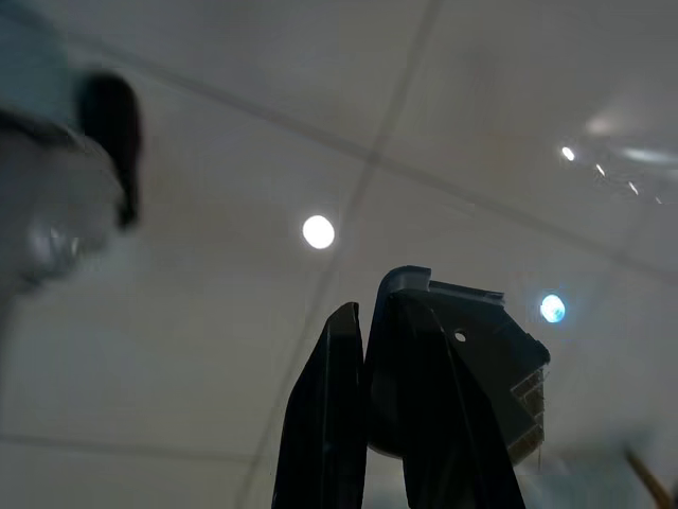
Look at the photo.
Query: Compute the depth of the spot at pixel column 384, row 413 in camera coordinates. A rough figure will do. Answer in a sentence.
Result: From where the picture was taken, the spot at pixel column 384, row 413 is about 0.10 metres away.
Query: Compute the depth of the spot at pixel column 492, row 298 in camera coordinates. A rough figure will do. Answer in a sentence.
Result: From where the picture was taken, the spot at pixel column 492, row 298 is about 0.13 metres away.
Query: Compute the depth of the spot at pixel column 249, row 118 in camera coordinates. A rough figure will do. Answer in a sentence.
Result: From where the picture was taken, the spot at pixel column 249, row 118 is about 0.56 metres away.
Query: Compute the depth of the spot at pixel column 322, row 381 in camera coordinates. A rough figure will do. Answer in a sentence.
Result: From where the picture was taken, the spot at pixel column 322, row 381 is about 0.08 metres away.
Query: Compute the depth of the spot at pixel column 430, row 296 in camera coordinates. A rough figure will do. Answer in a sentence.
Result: From where the picture was taken, the spot at pixel column 430, row 296 is about 0.12 metres away.
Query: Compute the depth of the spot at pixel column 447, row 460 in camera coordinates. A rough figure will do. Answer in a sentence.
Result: From where the picture was taken, the spot at pixel column 447, row 460 is about 0.07 metres away.
